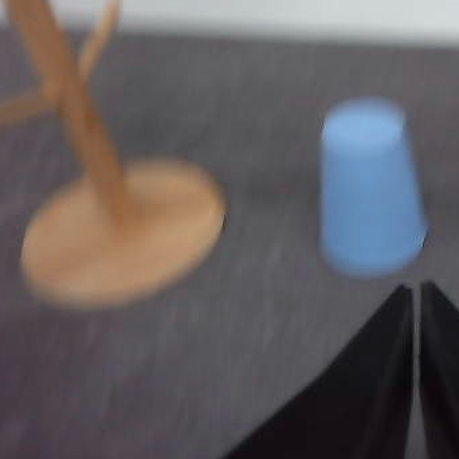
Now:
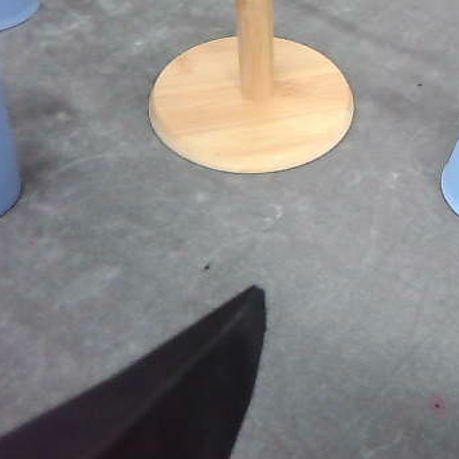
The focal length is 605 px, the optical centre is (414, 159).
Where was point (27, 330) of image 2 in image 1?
out of view
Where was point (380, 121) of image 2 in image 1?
[252, 208]
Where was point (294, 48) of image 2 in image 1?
[154, 170]
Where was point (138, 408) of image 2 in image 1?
on the gripper
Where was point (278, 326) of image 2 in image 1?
[194, 423]
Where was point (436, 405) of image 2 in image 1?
hidden
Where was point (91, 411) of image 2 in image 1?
on the gripper
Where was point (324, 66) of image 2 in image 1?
[186, 177]
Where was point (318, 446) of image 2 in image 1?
out of view
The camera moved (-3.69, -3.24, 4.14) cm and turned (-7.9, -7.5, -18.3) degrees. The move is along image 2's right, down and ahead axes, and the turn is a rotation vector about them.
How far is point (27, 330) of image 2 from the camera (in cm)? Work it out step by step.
Same point in image 1: out of view, so can't triangulate
Estimated depth ≈ 32.6 cm
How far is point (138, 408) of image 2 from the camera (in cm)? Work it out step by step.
Same point in image 1: it moves with the camera, so can't triangulate
Estimated depth ≈ 7.9 cm
